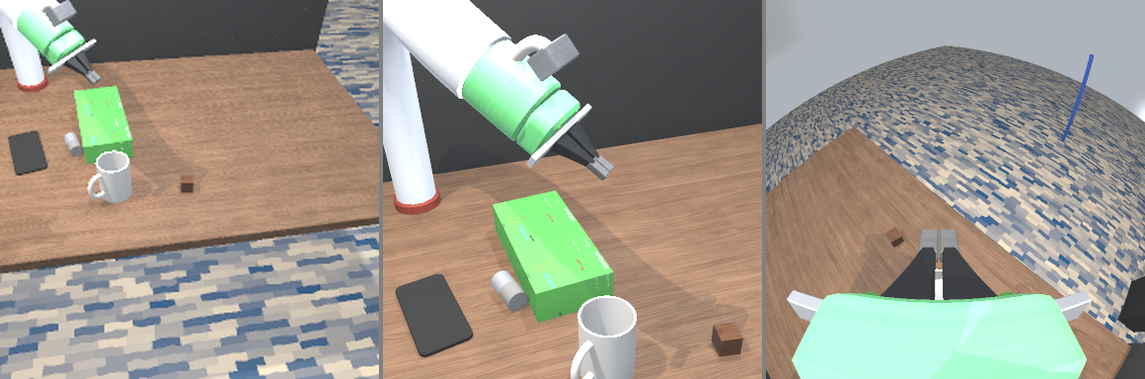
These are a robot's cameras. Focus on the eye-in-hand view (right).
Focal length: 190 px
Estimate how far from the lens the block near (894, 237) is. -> 38.9 cm
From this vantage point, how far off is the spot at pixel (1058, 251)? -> 101.0 cm
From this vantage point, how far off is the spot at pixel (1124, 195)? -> 123.6 cm
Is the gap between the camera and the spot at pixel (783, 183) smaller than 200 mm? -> No
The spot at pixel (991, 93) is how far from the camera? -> 223.7 cm
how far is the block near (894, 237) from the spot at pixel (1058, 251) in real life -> 104.3 cm
